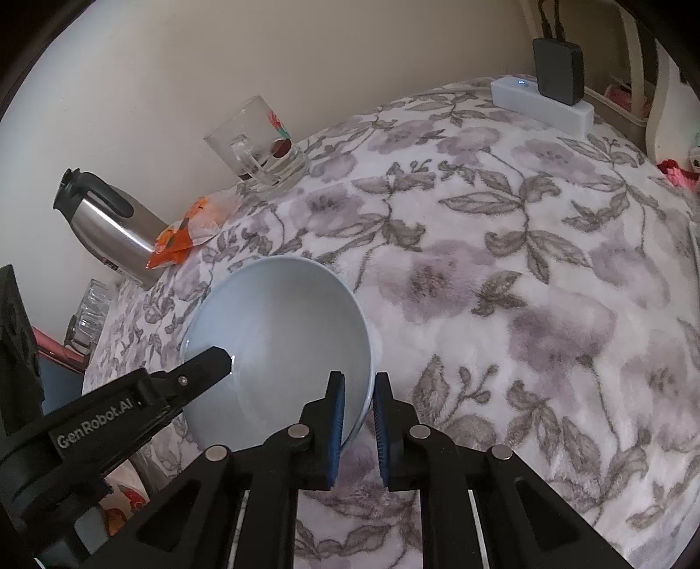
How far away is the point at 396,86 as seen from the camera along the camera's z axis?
29.5 centimetres

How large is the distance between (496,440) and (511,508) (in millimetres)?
68

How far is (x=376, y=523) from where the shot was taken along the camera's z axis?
0.352 feet

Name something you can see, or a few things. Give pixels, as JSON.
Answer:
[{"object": "white power strip", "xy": [543, 105]}]

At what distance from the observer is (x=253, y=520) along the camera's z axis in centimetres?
4.3

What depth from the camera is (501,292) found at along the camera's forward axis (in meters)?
0.133

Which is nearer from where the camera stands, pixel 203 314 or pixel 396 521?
pixel 396 521

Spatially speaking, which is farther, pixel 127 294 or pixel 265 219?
pixel 127 294

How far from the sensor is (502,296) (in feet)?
0.432

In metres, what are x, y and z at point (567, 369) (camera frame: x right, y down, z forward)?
(0.105, 0.030, 0.100)

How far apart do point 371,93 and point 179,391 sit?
1.396 feet

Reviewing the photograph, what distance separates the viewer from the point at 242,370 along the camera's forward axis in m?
0.159

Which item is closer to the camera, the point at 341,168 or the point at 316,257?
the point at 316,257

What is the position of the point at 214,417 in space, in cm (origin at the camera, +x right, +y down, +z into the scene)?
(-8.1, 6.3, 13.1)

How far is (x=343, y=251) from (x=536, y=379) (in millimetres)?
154

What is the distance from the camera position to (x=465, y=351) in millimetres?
130

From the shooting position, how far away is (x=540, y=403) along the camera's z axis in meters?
0.101

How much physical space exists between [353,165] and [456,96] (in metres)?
0.176
